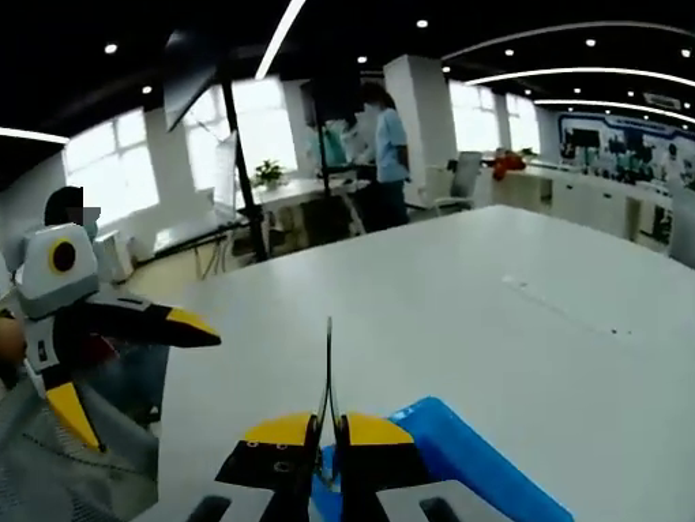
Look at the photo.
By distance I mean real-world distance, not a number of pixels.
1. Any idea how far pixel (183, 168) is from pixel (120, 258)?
1.5 m.
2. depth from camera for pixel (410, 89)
3.2 m.
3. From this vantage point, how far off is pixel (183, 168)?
3.4 m.
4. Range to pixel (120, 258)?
2.9 m.
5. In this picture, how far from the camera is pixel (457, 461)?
0.2 m.
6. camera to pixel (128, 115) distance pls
2.8 m.
